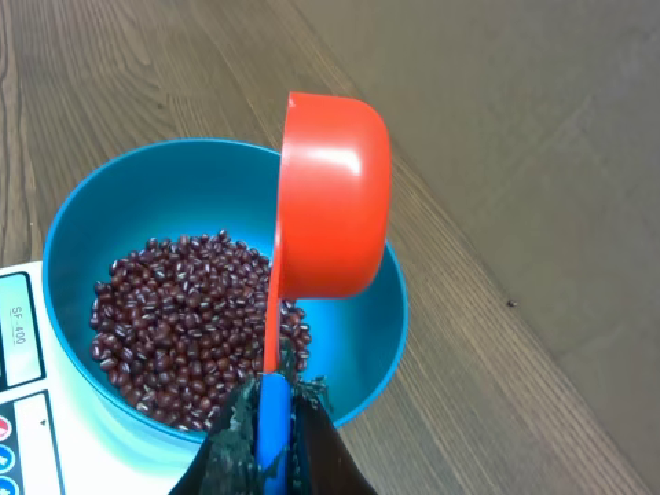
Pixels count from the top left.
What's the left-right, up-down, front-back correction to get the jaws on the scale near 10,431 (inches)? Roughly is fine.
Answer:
5 inches left, 4 inches down and 3 inches forward.
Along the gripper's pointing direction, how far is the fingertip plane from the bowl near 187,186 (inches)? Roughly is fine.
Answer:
7 inches.
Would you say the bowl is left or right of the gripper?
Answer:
Left.
